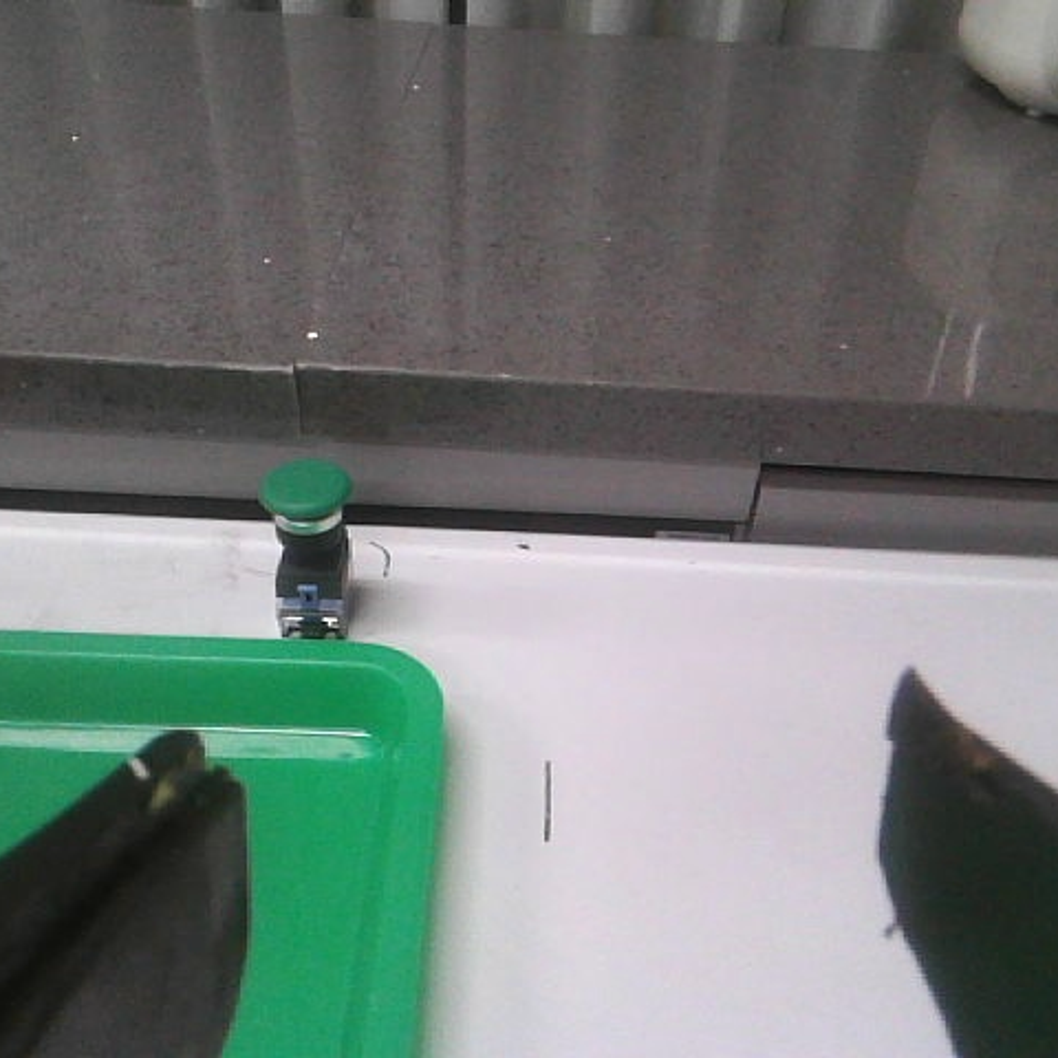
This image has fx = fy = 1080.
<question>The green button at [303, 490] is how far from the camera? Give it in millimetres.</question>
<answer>About 455 millimetres</answer>
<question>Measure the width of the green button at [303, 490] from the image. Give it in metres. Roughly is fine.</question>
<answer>About 0.04 metres</answer>
